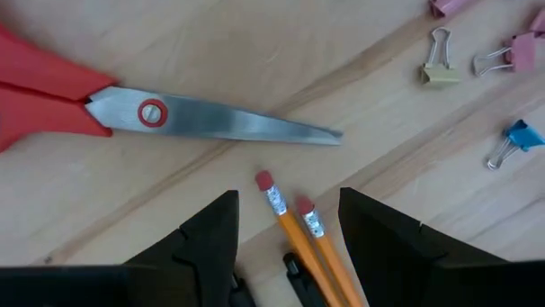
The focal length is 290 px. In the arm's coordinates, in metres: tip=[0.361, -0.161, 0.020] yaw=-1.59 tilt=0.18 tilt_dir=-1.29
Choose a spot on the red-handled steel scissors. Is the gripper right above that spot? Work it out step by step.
Red-handled steel scissors: at (104, 109)
Spot straight below the gripper: (272, 173)
Offset right in the picture ~ -0.068 m
Offset up in the picture ~ 0.031 m
Picture right, in the arm's axes = (cos(yaw), sin(yaw)) = (cos(-1.59), sin(-1.59)) = (-0.019, -1.000)
Picture up, in the arm's axes = (-sin(yaw), cos(yaw)) = (1.000, -0.019)
Move = offset right * picture right + offset up * picture up = -0.068 * (-0.019, -1.000) + 0.031 * (1.000, -0.019) = (0.032, 0.067) m
New position = tip + move = (0.361, -0.161) + (0.032, 0.067) = (0.393, -0.094) m
Length of the move = sqrt(0.032**2 + 0.067**2) = 0.074 m
Lined up (within 0.02 m)? 0.074 >= 0.02, so no
